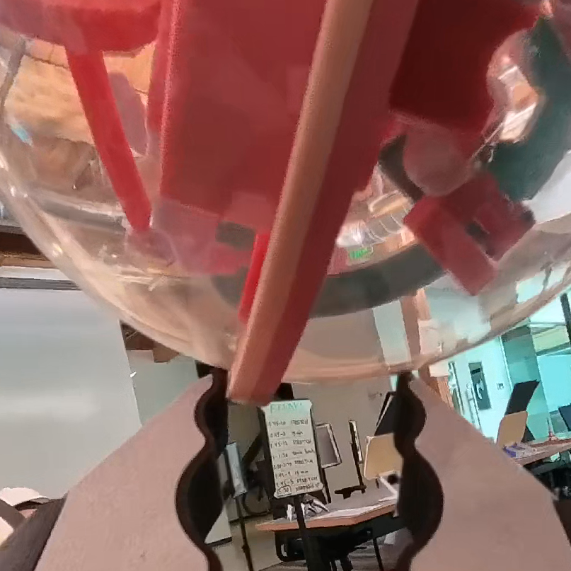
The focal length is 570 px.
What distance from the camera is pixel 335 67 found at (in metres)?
0.066

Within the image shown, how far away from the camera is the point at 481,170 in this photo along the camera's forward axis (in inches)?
3.16

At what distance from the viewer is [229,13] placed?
71 mm

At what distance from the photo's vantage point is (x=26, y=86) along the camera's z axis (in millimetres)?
88

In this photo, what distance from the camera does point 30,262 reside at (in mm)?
4853

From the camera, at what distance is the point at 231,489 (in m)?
3.177

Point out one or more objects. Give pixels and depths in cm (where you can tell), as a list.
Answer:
- beige-and-red ring [337, 125]
- maze ball [72, 88]: 8.5 cm

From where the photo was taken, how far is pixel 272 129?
0.075 m
